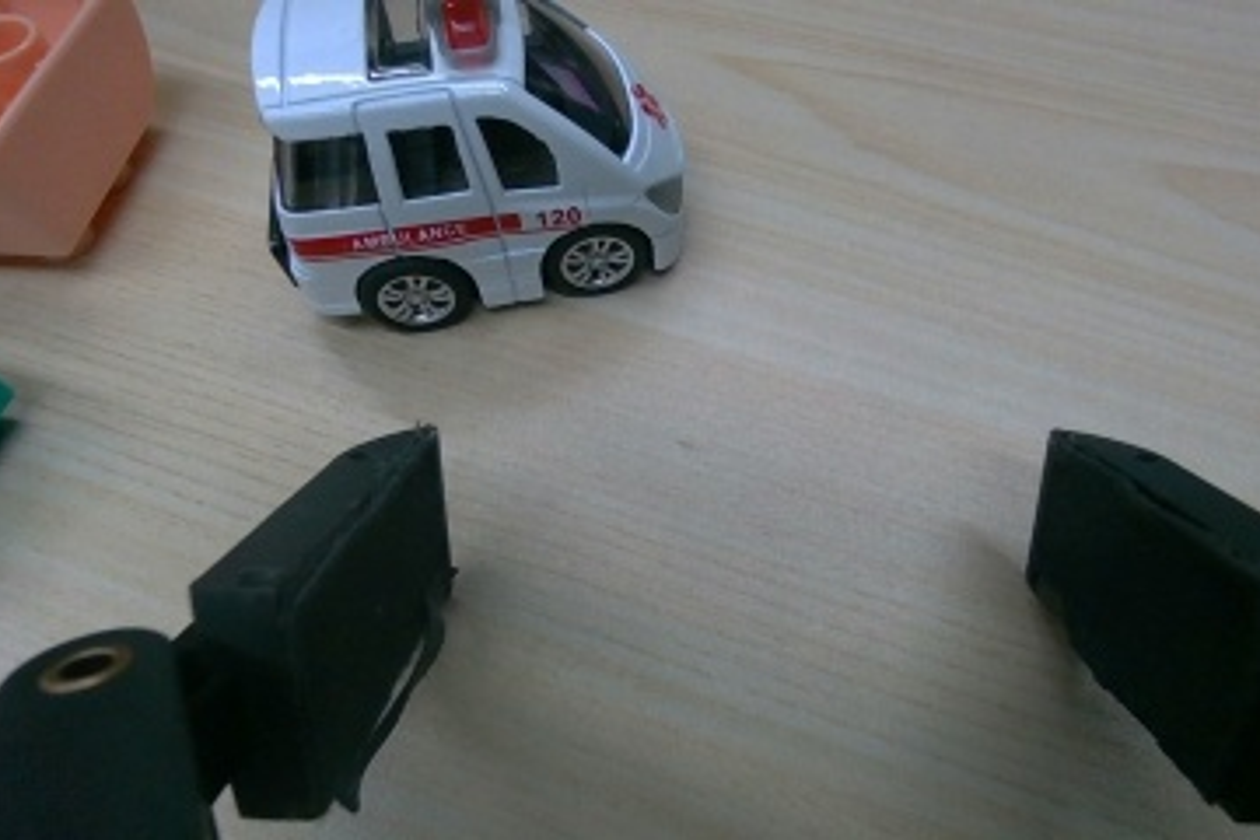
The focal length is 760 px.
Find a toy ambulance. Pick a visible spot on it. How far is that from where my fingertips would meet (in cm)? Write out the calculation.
Where the fingertips would meet: at (734, 463), depth: about 11.2 cm
Toy ambulance: at (481, 155), depth: about 10.1 cm
Ahead = object depth - fingertip depth = 10.1 - 11.2 = -1.1 cm
Right of the fingertips: about -3.5 cm
Down from the fingertips: about -4.2 cm
Distance = sqrt(ahead^2 + right^2 + down^2) = sqrt((-1.1)^2 + (-3.5)^2 + (-4.2)^2) = 5.6 cm
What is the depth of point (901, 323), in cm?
12.4
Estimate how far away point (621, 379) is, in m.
0.12
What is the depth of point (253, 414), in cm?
11.6
